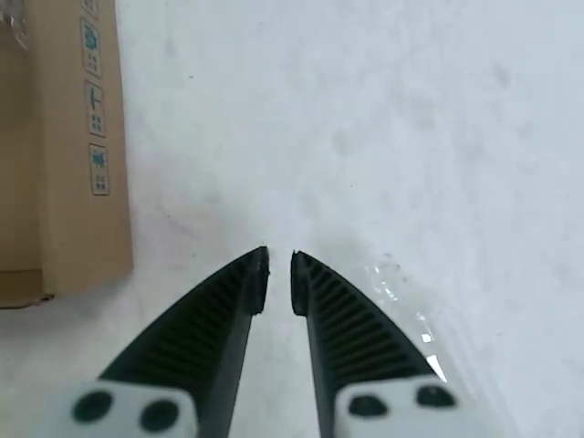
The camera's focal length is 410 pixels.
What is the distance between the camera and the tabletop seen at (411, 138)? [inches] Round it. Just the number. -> 7
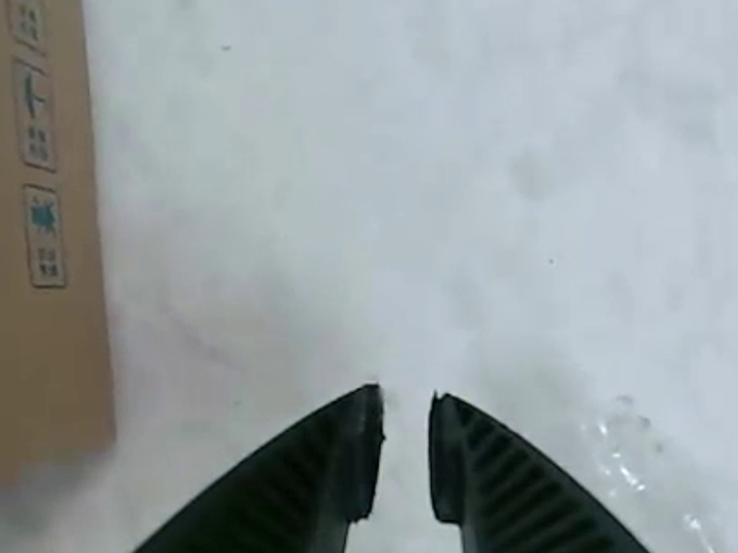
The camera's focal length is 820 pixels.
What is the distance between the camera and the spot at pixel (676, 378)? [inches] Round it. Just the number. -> 6
